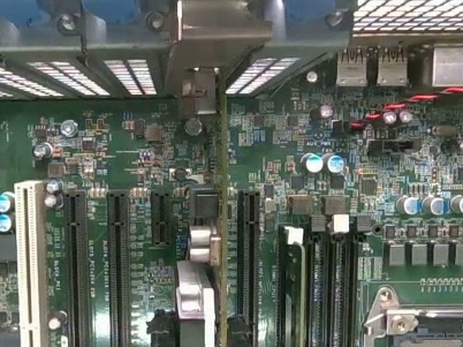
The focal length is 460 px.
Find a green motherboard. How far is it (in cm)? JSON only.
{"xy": [420, 258], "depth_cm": 21.1}
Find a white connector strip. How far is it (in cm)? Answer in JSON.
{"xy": [29, 191], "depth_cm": 20.2}
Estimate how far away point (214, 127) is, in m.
0.21
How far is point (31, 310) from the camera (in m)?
0.21
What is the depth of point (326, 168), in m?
0.21
